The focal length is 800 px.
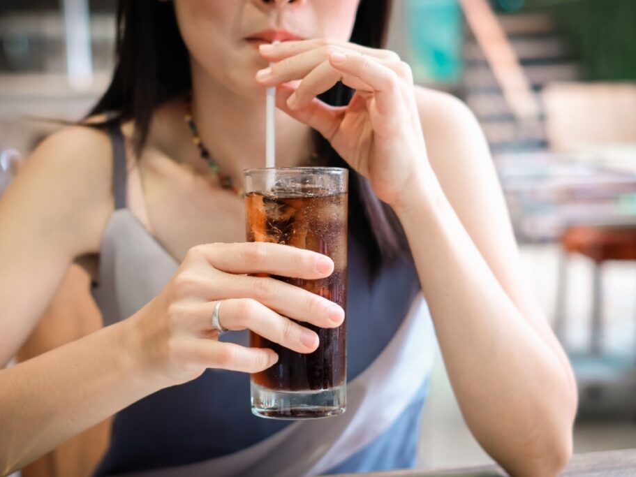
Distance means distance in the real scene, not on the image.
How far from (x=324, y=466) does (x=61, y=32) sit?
25.2ft

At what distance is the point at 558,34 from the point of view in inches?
427

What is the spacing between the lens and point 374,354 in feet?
4.70

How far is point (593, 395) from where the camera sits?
13.5 ft

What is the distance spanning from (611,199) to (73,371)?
4862 millimetres

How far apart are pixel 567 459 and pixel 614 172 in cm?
313

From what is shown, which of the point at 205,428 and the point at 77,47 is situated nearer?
the point at 205,428

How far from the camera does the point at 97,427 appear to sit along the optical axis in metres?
1.56

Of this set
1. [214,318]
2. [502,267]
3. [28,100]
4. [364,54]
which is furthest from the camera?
[28,100]

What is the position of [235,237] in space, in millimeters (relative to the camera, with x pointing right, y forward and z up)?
(-150, 1451, 1)

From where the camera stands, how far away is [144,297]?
1409 millimetres

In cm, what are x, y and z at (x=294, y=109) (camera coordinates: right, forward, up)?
(-3, 120, 20)

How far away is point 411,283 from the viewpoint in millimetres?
1466

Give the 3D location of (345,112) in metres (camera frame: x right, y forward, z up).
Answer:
(0.04, 1.22, 0.19)

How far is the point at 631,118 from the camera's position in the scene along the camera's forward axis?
5883 mm

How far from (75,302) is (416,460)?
2.47 ft

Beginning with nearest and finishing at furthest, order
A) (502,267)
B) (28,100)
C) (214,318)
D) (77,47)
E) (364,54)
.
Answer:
(214,318) → (364,54) → (502,267) → (28,100) → (77,47)

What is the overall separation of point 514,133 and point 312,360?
8.79 m

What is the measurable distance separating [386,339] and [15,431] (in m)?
0.65

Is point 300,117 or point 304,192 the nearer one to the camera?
point 304,192

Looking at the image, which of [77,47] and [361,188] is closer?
[361,188]

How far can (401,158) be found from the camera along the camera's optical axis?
110 centimetres

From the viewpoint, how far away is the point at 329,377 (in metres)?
0.95
